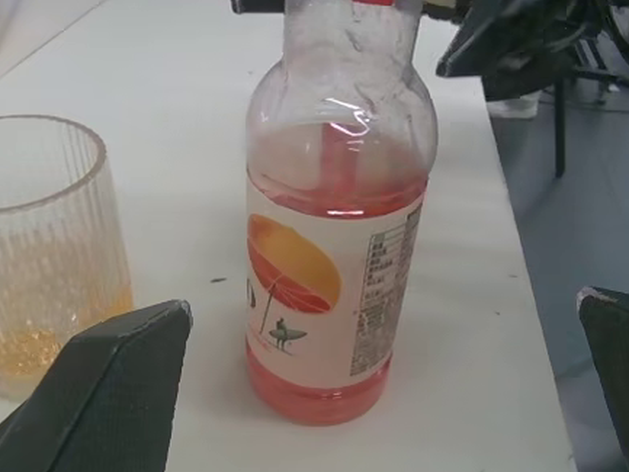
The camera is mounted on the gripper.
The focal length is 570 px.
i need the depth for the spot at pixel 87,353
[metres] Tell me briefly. The z-distance from the camera to the spot at pixel 87,353 is 0.073 metres.
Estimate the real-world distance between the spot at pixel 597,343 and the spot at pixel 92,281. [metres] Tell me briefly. The spot at pixel 597,343 and the spot at pixel 92,281 are 0.179 metres apart.
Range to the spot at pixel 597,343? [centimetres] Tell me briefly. The range from the camera to the spot at pixel 597,343 is 9.0 centimetres.
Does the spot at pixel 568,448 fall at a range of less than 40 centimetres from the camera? yep
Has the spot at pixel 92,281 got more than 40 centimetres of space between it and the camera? nope
